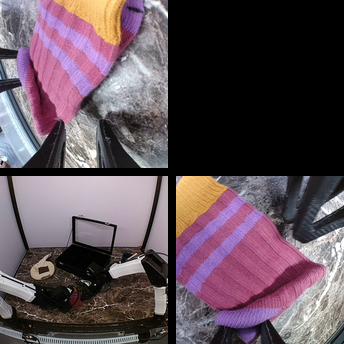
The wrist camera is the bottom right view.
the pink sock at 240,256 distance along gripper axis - 0.021 m
